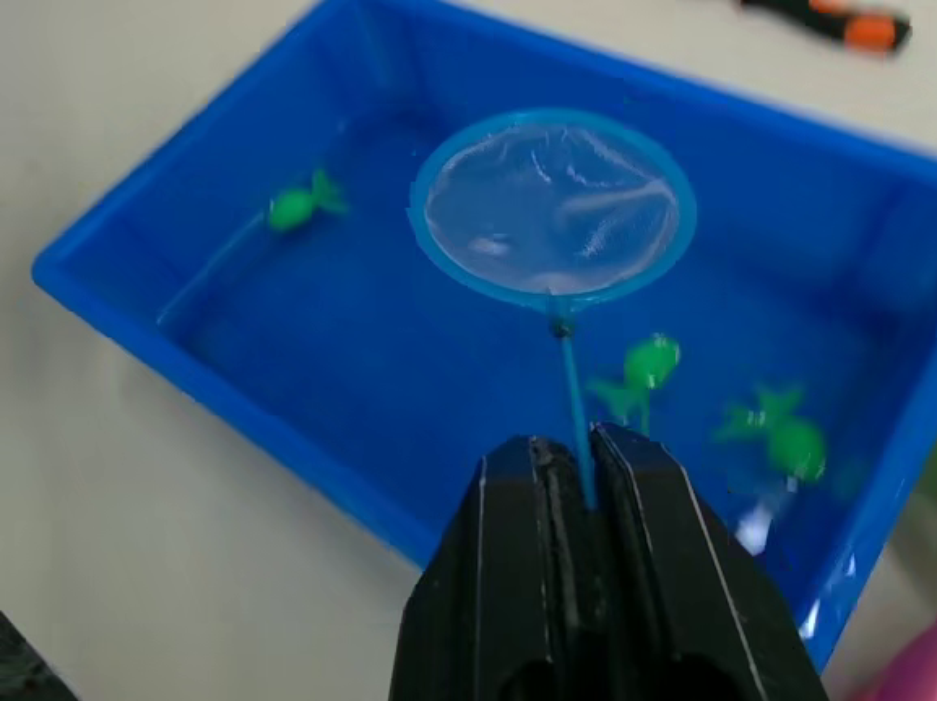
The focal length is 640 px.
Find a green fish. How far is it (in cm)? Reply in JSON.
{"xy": [297, 203], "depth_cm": 30.5}
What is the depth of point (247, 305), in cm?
29.8
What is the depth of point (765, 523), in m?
0.218
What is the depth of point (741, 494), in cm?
22.3
